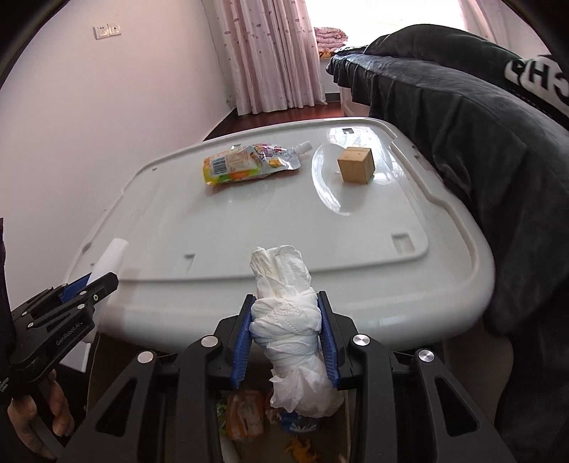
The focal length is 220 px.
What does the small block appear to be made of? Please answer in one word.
Wood
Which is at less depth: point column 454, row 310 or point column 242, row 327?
point column 242, row 327
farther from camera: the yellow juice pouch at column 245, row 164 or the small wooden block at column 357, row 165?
the yellow juice pouch
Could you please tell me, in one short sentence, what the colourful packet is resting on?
The colourful packet is resting on the table.
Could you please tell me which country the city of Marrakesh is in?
Morocco
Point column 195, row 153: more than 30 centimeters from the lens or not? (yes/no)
yes
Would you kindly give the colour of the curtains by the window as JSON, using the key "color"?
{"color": "pink"}
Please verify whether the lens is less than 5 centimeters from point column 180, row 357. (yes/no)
no
